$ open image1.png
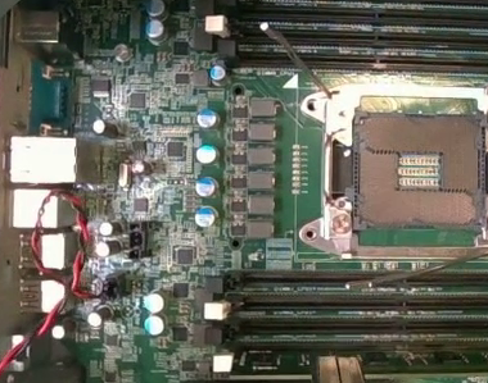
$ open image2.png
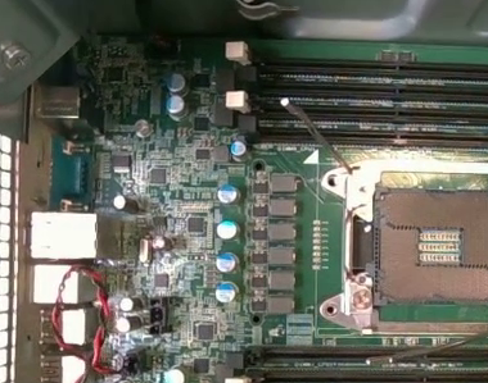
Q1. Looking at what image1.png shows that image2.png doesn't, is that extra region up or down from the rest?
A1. down

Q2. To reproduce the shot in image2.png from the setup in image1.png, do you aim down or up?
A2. up

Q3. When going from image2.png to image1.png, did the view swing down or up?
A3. down

